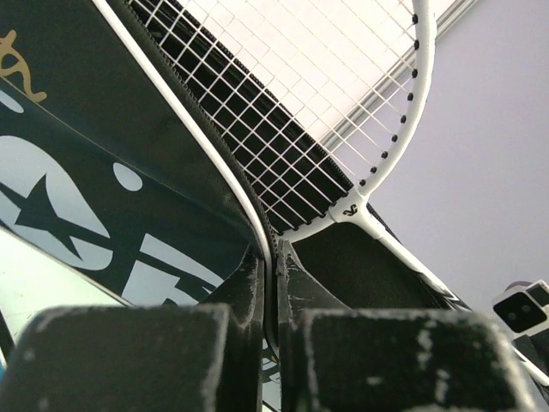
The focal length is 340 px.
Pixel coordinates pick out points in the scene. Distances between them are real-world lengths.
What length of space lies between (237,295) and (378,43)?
906 millimetres

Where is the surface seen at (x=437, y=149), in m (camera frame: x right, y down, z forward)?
(0.414, -0.139, 0.849)

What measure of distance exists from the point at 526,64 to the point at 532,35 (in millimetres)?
67

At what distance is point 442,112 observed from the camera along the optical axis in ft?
2.793

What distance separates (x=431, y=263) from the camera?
0.826m

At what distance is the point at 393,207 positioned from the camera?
90.1 cm

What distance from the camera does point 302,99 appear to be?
2.715ft

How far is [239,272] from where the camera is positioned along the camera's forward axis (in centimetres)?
10.3

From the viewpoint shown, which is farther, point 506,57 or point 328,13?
point 506,57

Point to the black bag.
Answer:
[87,129]

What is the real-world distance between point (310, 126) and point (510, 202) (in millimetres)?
517

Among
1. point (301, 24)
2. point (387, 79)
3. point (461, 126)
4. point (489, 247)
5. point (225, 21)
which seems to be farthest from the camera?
point (387, 79)

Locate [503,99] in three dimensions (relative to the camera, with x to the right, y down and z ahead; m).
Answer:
(0.533, -0.243, 0.772)

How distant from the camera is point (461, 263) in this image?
2.577ft

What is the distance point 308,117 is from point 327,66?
13.7cm

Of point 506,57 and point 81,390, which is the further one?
point 506,57

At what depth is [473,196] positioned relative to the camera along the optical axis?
787 millimetres

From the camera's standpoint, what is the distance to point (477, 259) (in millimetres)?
767
